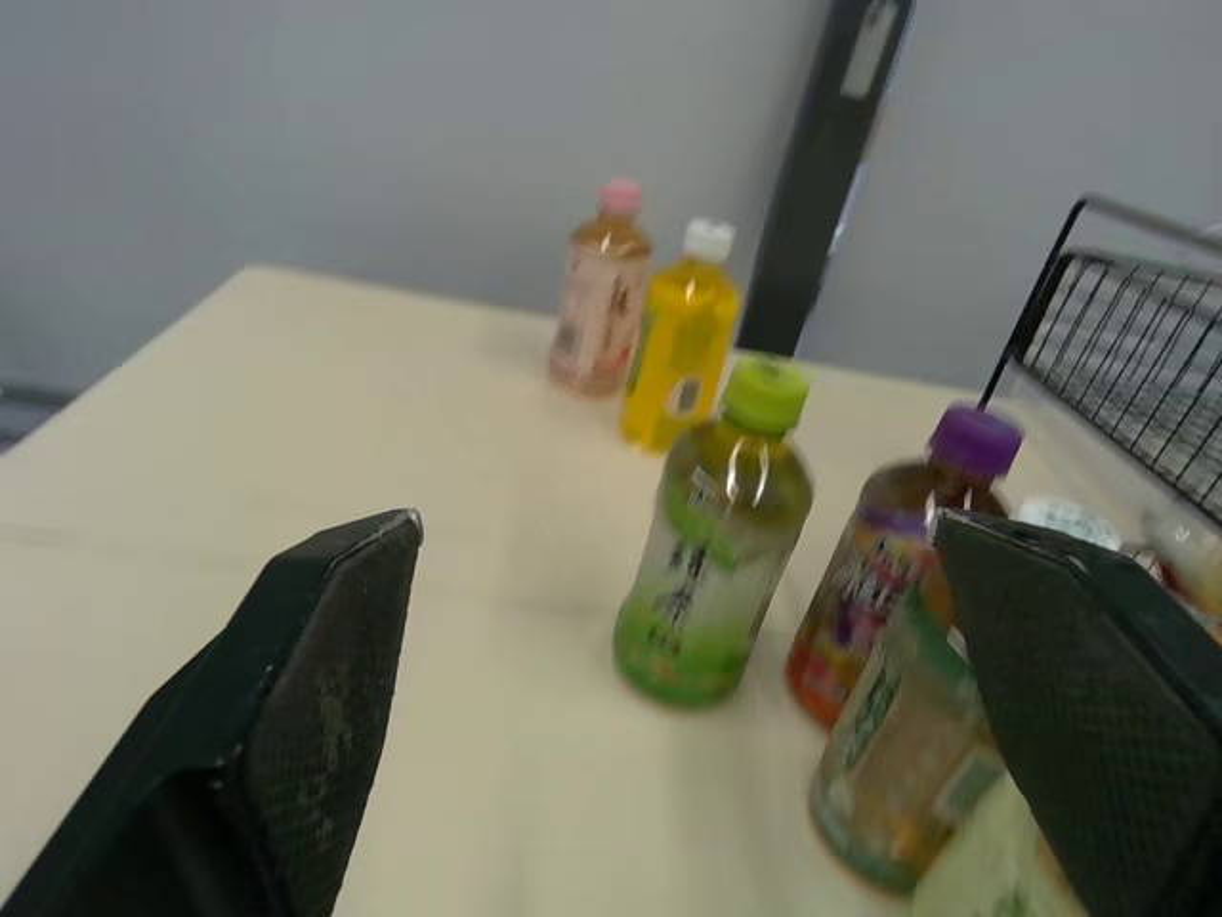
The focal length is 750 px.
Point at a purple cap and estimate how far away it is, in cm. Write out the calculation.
Pixel: (974, 440)
Edge pixels: (964, 470), (986, 411)
Apparent size = √((986 - 964)² + (470 - 411)²) = 63 px
True size ≈ 2.4 cm
Depth = focal length · true size / apparent size = 750 · 2.4 / 63 = 28.6 cm
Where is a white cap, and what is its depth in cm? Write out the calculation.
Pixel: (711, 239)
Edge pixels: (685, 234), (732, 245)
Apparent size = √((732 - 685)² + (245 - 234)²) = 48 px
True size ≈ 2.9 cm
Depth = focal length · true size / apparent size = 750 · 2.9 / 48 = 45.3 cm
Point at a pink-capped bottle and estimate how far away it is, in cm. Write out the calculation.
Pixel: (608, 249)
Edge pixels: (585, 395), (624, 181)
Apparent size = √((624 - 585)² + (395 - 181)²) = 218 px
True size ≈ 15.4 cm
Depth = focal length · true size / apparent size = 750 · 15.4 / 218 = 53.0 cm
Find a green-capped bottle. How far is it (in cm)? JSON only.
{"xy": [736, 491], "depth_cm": 27.9}
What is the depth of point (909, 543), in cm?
28.4
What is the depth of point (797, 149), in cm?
75.2
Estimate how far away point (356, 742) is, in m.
0.076
